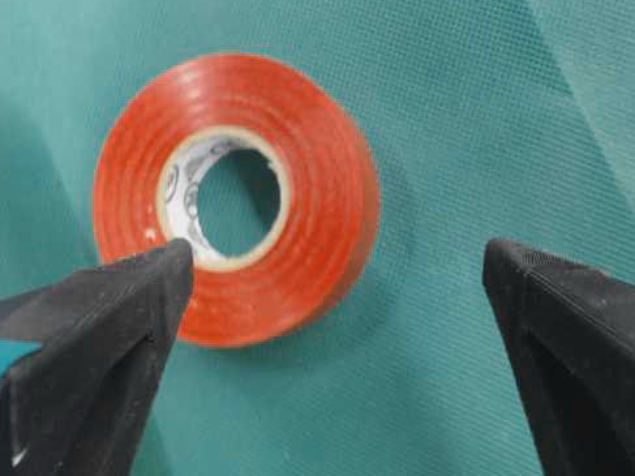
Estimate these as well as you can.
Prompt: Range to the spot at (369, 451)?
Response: 20.9 centimeters or so.

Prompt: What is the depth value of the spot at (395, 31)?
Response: The depth is 21.4 centimeters.

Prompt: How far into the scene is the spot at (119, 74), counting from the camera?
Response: That's 23.6 centimeters.

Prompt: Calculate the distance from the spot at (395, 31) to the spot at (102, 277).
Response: Approximately 11.3 centimeters.

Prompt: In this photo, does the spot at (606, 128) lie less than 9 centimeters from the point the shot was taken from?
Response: no

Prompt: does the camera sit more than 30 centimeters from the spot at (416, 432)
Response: no

